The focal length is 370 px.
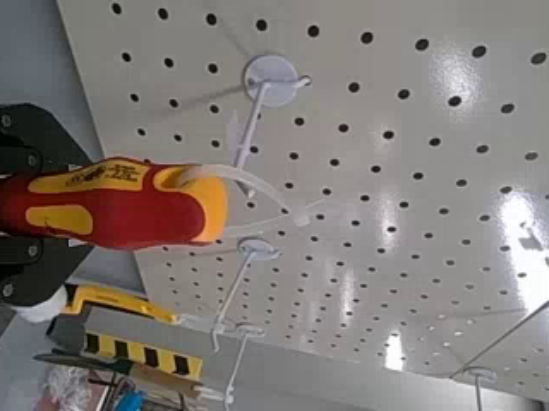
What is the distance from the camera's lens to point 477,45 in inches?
7.89

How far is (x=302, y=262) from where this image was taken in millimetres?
358

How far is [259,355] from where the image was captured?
1.41m

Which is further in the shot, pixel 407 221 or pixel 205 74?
pixel 407 221

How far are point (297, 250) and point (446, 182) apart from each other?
0.457ft

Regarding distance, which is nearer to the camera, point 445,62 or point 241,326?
point 445,62

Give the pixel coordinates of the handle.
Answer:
[95, 202]

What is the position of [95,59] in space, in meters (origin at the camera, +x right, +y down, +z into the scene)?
(-0.118, -0.097, 0.236)

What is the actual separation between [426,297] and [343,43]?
263mm

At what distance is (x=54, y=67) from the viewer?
0.28 metres

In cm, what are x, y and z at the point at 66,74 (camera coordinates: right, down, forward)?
(-16.5, -10.4, 28.2)

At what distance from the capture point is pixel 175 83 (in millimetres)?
241

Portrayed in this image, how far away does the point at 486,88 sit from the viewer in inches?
8.48

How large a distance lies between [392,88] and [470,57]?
0.135 ft

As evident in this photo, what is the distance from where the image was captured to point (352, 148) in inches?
10.11

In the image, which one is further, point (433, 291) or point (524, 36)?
point (433, 291)

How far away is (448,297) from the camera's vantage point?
362 mm

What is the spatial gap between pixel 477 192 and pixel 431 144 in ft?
0.18
